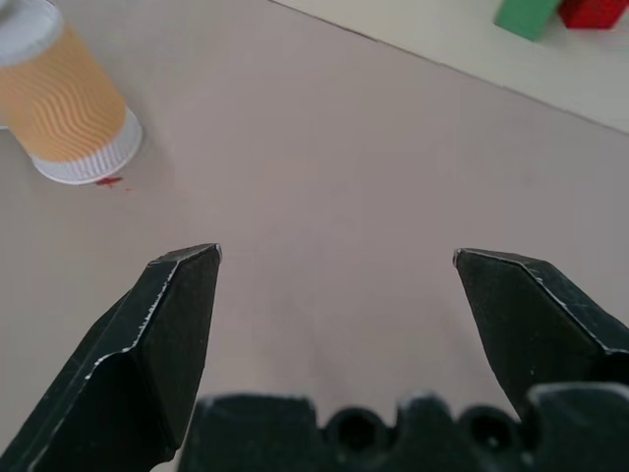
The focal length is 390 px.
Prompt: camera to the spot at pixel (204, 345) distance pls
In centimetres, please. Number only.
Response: 8

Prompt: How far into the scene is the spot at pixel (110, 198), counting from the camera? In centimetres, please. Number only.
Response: 25

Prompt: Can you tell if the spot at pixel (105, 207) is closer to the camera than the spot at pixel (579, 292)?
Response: No

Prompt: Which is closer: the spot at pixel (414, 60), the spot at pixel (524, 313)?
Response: spot at pixel (524, 313)

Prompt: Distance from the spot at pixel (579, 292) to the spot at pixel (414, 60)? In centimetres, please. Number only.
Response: 32

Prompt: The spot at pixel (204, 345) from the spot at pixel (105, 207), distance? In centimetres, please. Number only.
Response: 20

